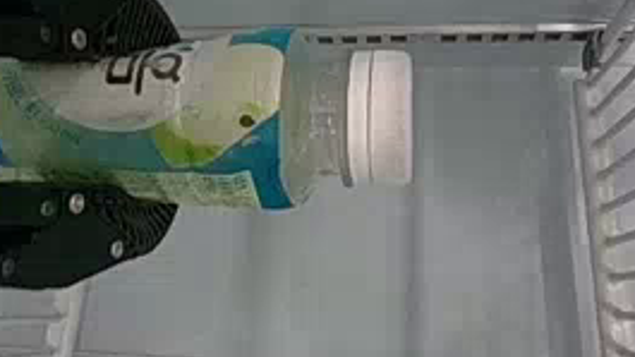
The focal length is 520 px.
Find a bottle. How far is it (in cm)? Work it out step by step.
Pixel: (212, 123)
Edge pixels: (161, 49), (161, 200)
Size in the image = 200 − 49 = 151 px
Real size ≈ 4.3 cm
Depth = focal length × real size ÷ size in the image = 520 × 4.3 ÷ 151 = 14.8 cm
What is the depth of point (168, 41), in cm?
17.1
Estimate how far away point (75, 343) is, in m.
0.273
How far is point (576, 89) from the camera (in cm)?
29.4
